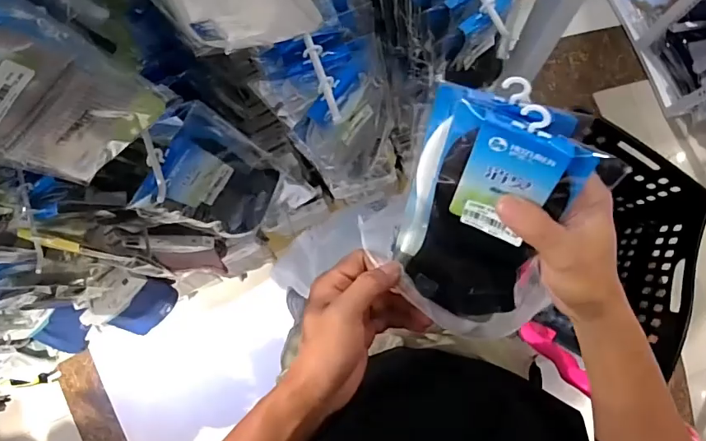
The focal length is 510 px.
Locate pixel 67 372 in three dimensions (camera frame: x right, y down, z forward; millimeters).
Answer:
(-1189, 561, 1775)

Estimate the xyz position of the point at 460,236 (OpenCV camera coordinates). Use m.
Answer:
(0.078, 0.010, 0.362)

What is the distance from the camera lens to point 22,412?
5.517 ft

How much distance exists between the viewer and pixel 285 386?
355 mm

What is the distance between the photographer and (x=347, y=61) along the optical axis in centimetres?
40.2

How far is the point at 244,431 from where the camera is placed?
0.35 m

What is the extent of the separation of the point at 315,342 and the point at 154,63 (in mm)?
280

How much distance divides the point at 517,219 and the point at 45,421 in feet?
6.83

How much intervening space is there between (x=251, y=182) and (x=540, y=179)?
1.206 ft

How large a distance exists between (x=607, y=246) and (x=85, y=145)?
14.93 inches

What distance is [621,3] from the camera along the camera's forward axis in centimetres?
153.5

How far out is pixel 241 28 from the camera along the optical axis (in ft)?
1.12

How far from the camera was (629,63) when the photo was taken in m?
1.59

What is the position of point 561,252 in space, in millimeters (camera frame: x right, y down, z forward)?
(133, 16, 304)

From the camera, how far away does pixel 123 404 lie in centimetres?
167.8

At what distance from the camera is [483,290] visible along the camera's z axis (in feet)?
1.32

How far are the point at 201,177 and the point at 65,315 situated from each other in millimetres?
541
